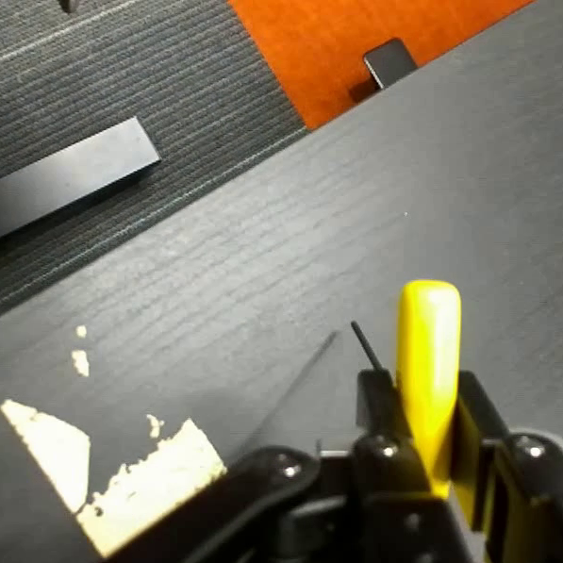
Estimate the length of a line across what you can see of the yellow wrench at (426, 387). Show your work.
Real span: about 1.3 cm
Edges: (397, 387), (457, 389)
Span in the image = sqrt((457 - 397)^2 + (389 - 387)^2) = 60 px
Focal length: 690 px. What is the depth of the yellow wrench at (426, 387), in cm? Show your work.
Depth = focal length * real span / span in the image = 690 * 1.3 / 60 = 14.9 cm
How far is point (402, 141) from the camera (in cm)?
28.5
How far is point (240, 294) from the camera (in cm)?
25.4
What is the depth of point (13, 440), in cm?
22.2
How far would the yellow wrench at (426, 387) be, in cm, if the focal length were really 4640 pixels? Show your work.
Depth = focal length * real span / span in the image = 4640 * 1.3 / 60 = 100.5 cm
